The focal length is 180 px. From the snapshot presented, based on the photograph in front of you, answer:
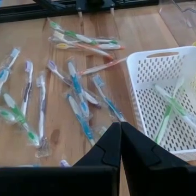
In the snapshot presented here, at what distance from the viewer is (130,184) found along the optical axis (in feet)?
0.263

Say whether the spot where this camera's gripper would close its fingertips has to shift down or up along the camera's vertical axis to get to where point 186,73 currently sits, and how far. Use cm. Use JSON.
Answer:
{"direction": "up", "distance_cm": 6.9}

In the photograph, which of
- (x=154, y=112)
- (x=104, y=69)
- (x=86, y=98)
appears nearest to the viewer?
(x=154, y=112)

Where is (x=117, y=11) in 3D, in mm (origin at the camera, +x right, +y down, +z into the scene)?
(67, -286, 582)

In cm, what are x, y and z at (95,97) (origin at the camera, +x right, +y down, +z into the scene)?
(-0.4, -0.2, 37.7)

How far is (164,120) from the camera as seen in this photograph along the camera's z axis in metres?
0.317

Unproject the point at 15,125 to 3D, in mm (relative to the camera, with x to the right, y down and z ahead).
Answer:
(-163, 53, 355)

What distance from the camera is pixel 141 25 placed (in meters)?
0.522

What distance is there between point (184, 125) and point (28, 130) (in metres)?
0.286

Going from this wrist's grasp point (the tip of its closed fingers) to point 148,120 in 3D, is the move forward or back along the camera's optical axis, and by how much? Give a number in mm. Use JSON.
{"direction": "forward", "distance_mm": 222}

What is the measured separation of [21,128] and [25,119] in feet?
0.063

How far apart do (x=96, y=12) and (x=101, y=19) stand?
43 mm

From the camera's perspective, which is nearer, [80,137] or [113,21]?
[80,137]

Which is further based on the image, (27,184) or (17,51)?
(17,51)

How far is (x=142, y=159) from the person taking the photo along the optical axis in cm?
6.2

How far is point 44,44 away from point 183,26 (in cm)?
40.2

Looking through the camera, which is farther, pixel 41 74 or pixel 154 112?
pixel 41 74

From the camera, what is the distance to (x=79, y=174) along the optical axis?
0.035 metres

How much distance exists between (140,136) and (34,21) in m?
0.624

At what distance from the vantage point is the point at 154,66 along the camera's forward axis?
34.8 cm

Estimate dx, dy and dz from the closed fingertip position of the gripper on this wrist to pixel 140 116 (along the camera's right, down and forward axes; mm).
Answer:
(45, 8, 141)

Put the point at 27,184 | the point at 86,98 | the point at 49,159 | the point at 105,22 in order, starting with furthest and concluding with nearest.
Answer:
1. the point at 105,22
2. the point at 86,98
3. the point at 49,159
4. the point at 27,184

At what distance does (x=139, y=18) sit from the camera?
21.50 inches

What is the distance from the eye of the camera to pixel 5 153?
1.051 ft

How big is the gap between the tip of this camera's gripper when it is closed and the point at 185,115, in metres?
0.235

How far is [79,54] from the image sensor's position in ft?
1.537

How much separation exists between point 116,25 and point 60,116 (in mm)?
335
